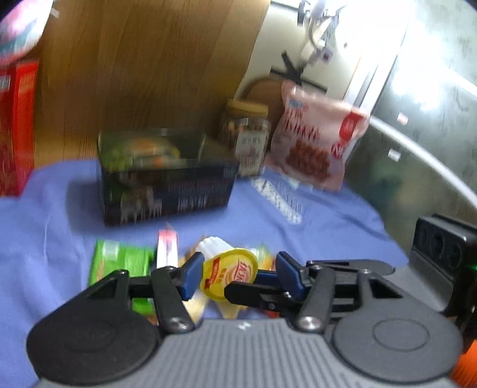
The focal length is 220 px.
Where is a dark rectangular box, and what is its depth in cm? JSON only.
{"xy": [166, 191], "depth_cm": 27.2}
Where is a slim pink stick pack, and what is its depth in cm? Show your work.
Location: (166, 247)
Edges: (156, 248), (178, 248)
Apparent span = 178 - 156 = 22 px
True span: about 2.3 cm
Depth = focal length * true span / apparent span = 220 * 2.3 / 22 = 23.0 cm
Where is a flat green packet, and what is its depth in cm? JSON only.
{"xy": [119, 260], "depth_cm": 19.5}
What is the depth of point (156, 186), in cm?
25.9
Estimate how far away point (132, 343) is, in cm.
4.6
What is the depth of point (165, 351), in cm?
4.7
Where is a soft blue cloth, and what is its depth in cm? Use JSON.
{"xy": [328, 214], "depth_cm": 44.4}
